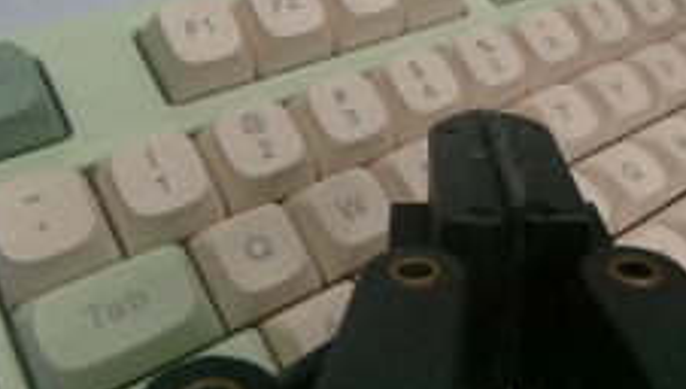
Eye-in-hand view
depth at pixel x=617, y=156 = 141 mm.
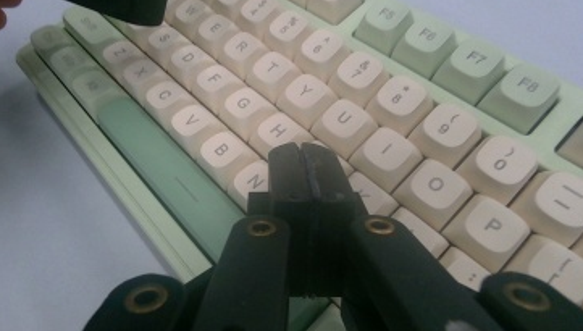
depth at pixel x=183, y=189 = 119 mm.
